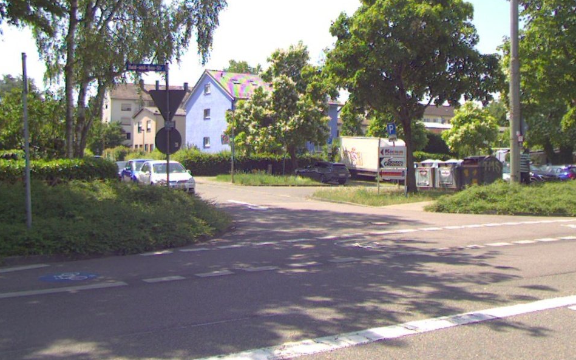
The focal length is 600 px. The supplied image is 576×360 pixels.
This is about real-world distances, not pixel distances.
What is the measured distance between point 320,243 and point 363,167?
35333mm

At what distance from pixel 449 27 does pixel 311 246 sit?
56.2 feet

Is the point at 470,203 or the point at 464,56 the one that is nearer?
the point at 470,203

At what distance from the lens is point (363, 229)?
11804 millimetres

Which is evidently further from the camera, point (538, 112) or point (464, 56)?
point (538, 112)

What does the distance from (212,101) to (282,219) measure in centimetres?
4612

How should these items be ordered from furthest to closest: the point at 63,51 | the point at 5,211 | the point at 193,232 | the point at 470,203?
the point at 470,203 → the point at 63,51 → the point at 193,232 → the point at 5,211

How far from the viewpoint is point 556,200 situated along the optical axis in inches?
709

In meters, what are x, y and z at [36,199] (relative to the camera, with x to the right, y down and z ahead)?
(-4.56, 0.34, 10.70)

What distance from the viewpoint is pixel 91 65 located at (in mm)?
17480

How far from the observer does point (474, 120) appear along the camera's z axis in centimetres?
5380

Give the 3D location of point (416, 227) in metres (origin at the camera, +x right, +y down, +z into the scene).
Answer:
(2.61, 0.93, 12.39)

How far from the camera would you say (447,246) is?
9.82 meters

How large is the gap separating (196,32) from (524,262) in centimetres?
1362

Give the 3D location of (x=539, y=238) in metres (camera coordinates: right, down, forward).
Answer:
(4.47, 0.99, 10.88)

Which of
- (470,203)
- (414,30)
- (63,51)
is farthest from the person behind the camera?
(414,30)

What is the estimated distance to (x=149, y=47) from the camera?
63.6 ft

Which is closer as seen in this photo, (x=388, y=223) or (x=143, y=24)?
(x=388, y=223)

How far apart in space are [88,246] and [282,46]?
34.8m

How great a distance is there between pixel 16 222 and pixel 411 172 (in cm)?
2503

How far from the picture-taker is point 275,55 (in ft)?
140

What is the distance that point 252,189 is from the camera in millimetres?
26715

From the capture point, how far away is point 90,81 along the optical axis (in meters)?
20.7
